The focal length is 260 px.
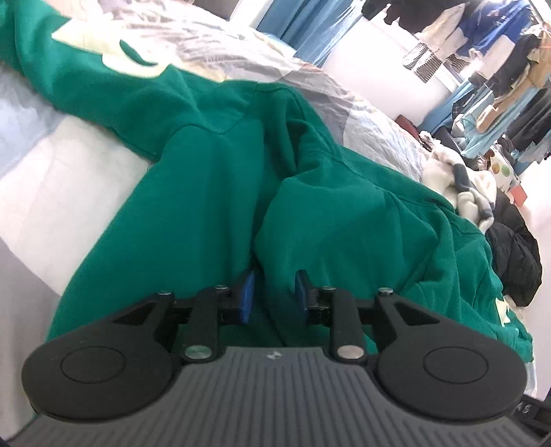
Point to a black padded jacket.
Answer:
[516,254]

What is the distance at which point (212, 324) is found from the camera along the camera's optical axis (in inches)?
2.93

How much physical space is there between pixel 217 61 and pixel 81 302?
1.548ft

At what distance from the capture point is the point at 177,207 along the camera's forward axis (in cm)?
16.6

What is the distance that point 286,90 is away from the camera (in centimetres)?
32.8

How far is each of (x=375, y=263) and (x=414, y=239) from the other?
0.072 m

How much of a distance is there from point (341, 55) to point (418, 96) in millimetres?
771

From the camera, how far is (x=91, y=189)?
177 mm

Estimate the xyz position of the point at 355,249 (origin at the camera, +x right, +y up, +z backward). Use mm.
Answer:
(74, -29, -227)

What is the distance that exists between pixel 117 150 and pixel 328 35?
1340 mm

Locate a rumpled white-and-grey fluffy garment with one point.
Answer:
(460, 181)

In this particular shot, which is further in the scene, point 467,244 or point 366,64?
point 366,64

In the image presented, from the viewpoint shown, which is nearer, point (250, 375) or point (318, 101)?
point (250, 375)

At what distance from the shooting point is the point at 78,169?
0.589 ft

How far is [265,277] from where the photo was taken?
0.574 feet

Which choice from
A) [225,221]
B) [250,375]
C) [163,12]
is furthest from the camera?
[163,12]

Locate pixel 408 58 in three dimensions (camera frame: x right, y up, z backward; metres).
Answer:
(0.977, 1.157, -1.437)

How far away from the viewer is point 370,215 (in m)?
0.251

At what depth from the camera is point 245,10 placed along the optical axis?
1070mm
